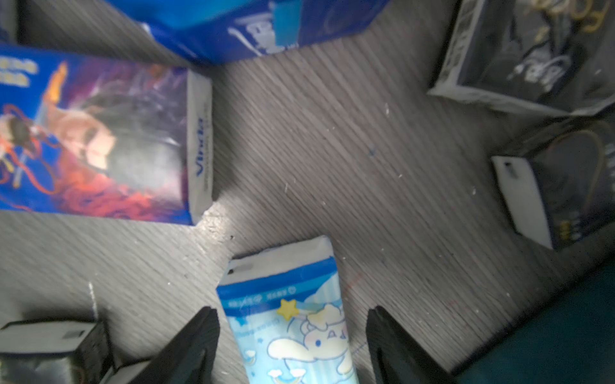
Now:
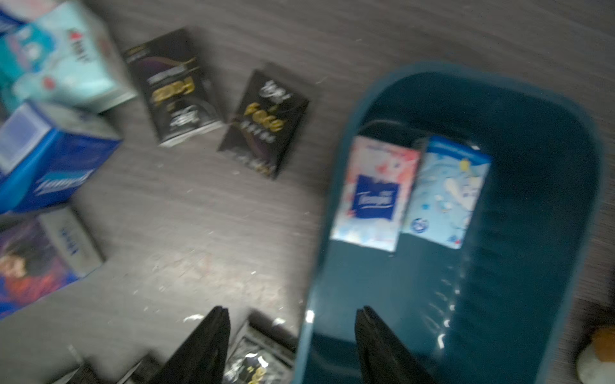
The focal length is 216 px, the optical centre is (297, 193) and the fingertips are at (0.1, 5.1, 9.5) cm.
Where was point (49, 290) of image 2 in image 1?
[132, 215]
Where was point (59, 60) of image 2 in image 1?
out of view
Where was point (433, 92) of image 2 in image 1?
out of view
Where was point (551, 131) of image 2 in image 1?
out of view
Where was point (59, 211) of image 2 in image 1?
[205, 82]
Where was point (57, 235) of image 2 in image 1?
[193, 128]
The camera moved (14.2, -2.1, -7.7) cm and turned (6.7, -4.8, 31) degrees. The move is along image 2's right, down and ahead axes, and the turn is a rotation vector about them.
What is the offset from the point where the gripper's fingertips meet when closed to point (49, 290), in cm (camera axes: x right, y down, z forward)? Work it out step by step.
Same point in image 1: (132, 215)
Lens distortion: small
Corrected for the turn = (132, 215) rotated by (-6.7, 4.8, -31) degrees = (193, 315)
Disparity in x = 193 − 49 = 144 px
Pixels from centre = 193 − 297 = -104 px
Depth = (focal length × move right − pixels from centre × move ahead) ÷ disparity = (216 × 14.2 − (-104) × (-7.7)) ÷ 144 = (3067.2 − 800.8) ÷ 144 = 2266.4 ÷ 144 = 15.7 cm
Right of the camera ≈ -18.2 cm
Down from the camera ≈ 6.7 cm
Offset = (right, down, depth) − fingertips = (-18.2, 6.7, 15.7) − (0.1, 5.1, 9.5) = (-18.3, 1.6, 6.2) cm
If I closed now, would that point be between the fingertips? no
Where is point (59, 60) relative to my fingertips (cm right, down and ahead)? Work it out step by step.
Same point in image 1: out of view, so can't triangulate
Depth by eye ≈ 13.9 cm
Right of the camera ≈ -15.4 cm
Down from the camera ≈ -8.0 cm
Offset = (right, down, depth) − fingertips = (-15.4, -8.0, 13.9) − (0.1, 5.1, 9.5) = (-15.5, -13.1, 4.4) cm
If I closed now, would that point be between the fingertips? no
